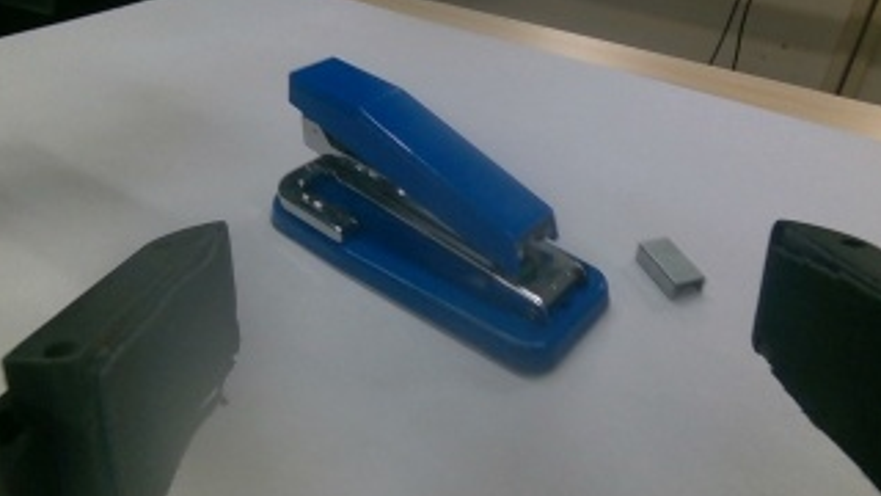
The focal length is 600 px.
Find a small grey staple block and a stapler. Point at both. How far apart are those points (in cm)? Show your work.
Small grey staple block: pixel (673, 271), depth ≈ 20.9 cm
Stapler: pixel (400, 205), depth ≈ 21.3 cm
Offset across the image ≈ 9.8 cm
Depth offset = 21.3 - 20.9 = 0.4 cm
Straight-line distance = √(offset across the image² + depth offset²) = √(9.8² + 0.4²) = 9.8 cm
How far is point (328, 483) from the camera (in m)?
0.154
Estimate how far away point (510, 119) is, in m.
0.318
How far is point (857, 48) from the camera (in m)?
1.216
